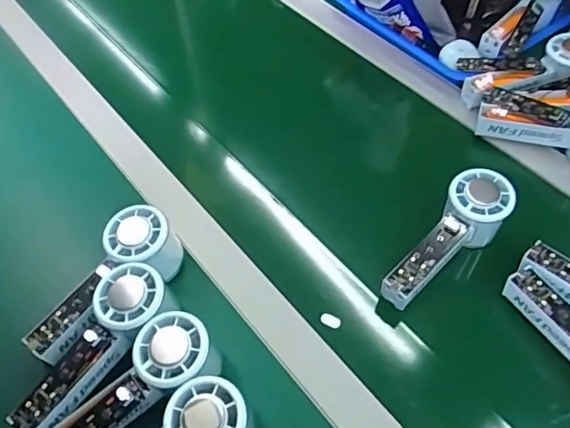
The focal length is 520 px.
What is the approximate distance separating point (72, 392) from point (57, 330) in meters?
0.056

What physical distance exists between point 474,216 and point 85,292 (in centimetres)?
35.0

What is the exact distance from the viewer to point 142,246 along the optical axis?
1.451 feet

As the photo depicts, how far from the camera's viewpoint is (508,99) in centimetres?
57.7

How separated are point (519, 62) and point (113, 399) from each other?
55.5 cm

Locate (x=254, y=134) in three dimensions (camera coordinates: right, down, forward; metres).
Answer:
(-0.082, -0.211, 1.376)

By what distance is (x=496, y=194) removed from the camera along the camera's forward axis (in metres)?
0.477

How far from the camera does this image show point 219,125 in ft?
4.730

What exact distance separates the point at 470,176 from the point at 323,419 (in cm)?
25.8

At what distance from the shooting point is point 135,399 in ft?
1.235

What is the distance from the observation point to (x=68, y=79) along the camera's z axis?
679mm

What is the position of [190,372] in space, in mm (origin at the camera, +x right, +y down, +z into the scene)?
(-70, 117, 382)

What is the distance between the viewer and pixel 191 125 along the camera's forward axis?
169.6 cm

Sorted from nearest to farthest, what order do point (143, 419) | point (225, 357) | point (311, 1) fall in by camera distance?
point (143, 419) → point (225, 357) → point (311, 1)

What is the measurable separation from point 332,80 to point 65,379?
0.568 metres

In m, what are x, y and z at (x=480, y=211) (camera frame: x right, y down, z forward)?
(0.178, -0.003, 0.469)

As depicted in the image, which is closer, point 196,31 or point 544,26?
point 544,26

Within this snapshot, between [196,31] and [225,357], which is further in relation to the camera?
[196,31]

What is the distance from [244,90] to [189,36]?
0.180m

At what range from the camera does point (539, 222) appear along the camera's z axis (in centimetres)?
61.7

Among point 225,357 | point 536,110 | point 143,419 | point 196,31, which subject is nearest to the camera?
point 143,419

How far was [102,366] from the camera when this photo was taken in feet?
1.358

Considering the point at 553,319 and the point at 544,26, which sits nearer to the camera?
the point at 553,319
